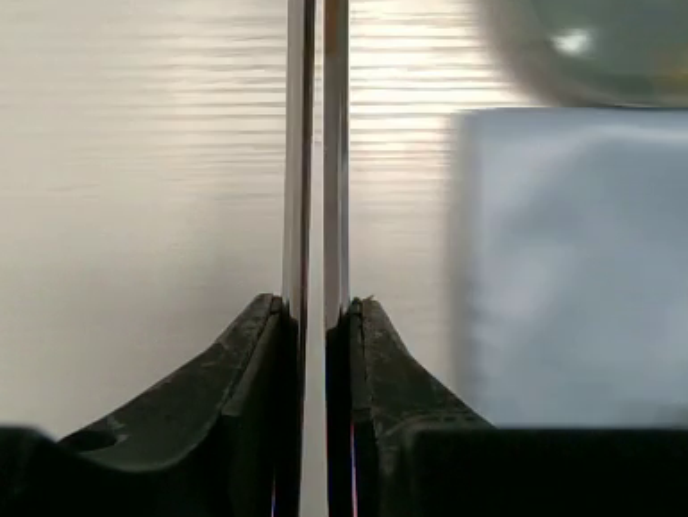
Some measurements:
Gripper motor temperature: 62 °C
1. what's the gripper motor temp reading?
The gripper motor is at 62 °C.
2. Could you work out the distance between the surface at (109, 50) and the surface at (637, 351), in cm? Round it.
19 cm
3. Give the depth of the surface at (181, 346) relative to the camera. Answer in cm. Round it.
22 cm
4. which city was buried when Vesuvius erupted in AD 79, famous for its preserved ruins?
Pompeii
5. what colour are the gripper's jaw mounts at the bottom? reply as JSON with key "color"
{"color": "black"}
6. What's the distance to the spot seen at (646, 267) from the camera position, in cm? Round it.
22 cm
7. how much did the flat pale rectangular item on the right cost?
Can't tell its price from a photo.
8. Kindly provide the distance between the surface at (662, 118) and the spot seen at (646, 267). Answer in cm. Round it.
5 cm
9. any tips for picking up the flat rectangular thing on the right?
Grip gently by one edge.
